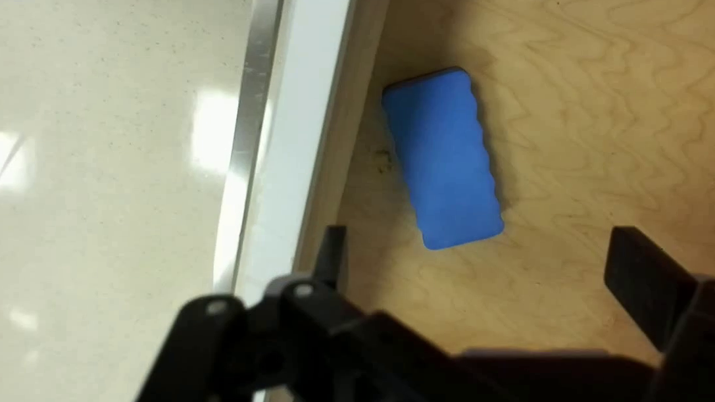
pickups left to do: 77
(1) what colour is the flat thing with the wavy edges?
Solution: it's blue.
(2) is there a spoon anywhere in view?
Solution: no, there's no spoon in view.
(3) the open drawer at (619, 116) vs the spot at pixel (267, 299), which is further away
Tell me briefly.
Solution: The open drawer at (619, 116), I'd say.
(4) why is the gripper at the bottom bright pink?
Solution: it's black, not pink
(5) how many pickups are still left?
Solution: 77 pickups
